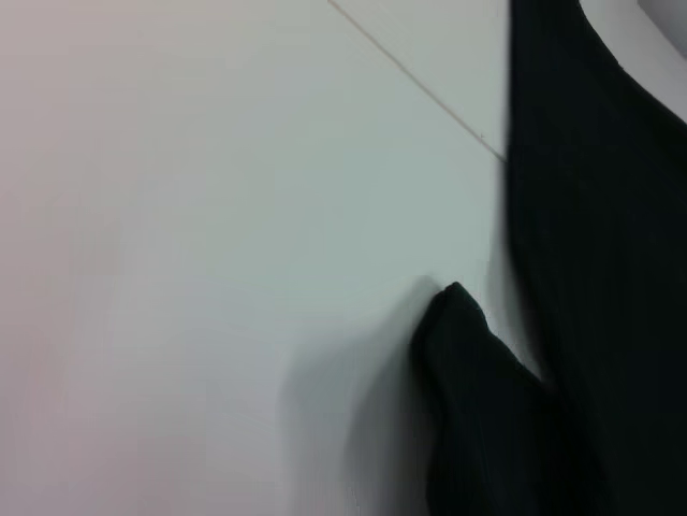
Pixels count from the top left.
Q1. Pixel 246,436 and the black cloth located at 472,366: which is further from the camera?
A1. The black cloth located at 472,366.

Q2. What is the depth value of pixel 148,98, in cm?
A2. 22.4 cm.

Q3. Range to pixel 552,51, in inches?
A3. 20.0 in.

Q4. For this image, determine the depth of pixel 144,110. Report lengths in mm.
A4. 220 mm.

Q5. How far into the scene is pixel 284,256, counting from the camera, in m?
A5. 0.233 m.

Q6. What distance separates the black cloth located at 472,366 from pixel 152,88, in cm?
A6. 16.5 cm.

